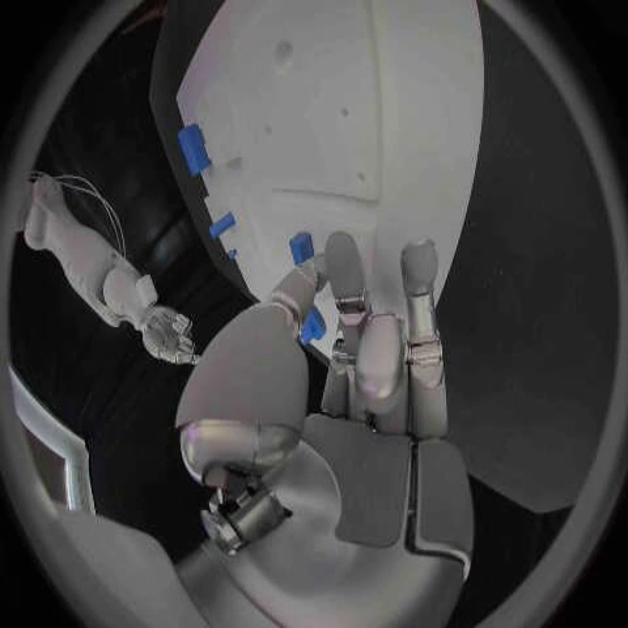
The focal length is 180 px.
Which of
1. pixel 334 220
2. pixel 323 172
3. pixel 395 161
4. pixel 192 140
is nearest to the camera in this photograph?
pixel 395 161

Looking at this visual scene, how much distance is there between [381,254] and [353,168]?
5.2 cm

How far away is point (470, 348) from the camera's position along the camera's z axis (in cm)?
10.9

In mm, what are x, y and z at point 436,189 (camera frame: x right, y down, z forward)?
(63, -52, 72)

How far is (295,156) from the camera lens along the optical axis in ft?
0.360

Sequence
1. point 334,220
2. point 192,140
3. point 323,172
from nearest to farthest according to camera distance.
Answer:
point 323,172, point 334,220, point 192,140

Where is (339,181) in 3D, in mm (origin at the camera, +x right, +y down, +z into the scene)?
(15, -68, 101)

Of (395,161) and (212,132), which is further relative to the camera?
(212,132)

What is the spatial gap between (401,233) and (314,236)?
0.075m

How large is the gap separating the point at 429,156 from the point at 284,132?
9.7 centimetres

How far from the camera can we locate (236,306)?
98.2 centimetres

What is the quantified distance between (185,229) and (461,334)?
3.830 feet

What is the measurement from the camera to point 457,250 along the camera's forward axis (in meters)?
0.083

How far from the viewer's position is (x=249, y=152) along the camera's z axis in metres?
0.139

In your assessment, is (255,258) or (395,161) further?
(255,258)

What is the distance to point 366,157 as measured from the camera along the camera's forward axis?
0.267 ft

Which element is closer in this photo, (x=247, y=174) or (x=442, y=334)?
(x=442, y=334)

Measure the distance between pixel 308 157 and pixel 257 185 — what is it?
84 mm

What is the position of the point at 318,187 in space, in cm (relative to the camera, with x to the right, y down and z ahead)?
(0.2, -7.1, 11.4)

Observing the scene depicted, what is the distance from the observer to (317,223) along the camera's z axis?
14.1cm

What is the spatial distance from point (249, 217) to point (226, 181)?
0.058 m

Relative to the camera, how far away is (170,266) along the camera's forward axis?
82.8 centimetres

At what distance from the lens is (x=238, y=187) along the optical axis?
0.612 ft
